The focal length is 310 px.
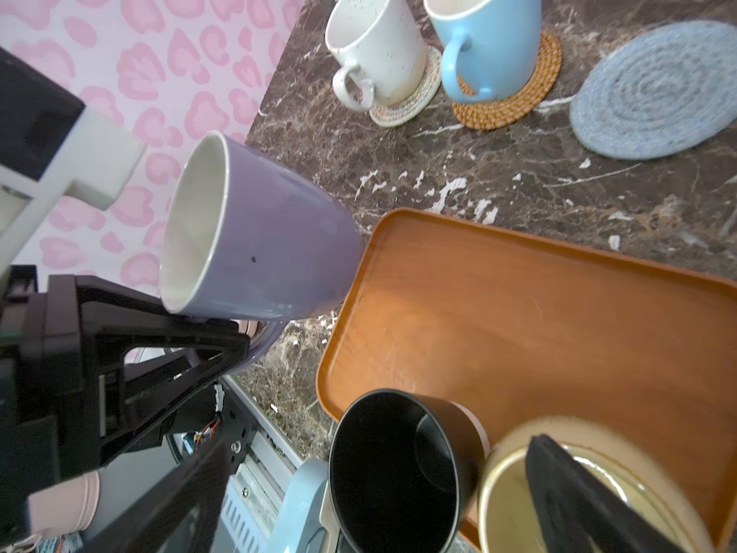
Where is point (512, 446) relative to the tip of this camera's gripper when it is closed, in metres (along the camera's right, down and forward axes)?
(0.074, 0.033, 0.066)

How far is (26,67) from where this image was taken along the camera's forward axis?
101 mm

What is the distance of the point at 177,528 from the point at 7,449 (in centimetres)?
7.3

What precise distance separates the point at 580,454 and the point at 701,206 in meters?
0.189

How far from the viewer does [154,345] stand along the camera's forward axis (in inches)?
5.70

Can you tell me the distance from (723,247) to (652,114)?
10.5 centimetres

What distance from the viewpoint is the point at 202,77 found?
1.995 ft

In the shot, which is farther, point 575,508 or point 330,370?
point 330,370

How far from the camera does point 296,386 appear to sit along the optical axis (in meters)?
0.382

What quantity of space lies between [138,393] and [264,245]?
0.334ft

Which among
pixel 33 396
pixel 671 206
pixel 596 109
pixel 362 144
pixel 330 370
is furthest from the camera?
pixel 362 144

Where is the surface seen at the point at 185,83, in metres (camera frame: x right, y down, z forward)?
(-0.343, -0.340, 0.593)

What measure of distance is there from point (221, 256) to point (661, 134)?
30.6 centimetres

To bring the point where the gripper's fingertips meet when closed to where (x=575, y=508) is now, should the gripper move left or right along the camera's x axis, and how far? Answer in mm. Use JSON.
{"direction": "right", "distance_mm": 47}

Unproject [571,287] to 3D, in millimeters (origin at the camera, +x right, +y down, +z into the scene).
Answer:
(156, 8, 235)

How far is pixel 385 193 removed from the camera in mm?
376

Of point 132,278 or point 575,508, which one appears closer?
point 575,508

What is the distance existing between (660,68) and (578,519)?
1.033 feet

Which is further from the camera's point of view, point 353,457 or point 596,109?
point 596,109

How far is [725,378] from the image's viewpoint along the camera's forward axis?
17.8cm

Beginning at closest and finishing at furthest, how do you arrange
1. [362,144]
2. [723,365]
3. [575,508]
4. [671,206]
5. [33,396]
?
[575,508], [33,396], [723,365], [671,206], [362,144]

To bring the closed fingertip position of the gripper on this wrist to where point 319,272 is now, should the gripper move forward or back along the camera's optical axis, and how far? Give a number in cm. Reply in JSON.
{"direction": "forward", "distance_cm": 8.0}

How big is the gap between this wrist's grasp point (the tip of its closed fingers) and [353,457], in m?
0.137

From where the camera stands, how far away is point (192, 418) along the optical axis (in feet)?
1.350

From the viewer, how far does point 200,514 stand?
8.2 cm

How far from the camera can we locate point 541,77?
0.292 meters

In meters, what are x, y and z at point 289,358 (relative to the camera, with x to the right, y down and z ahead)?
(-0.100, 0.098, 0.400)
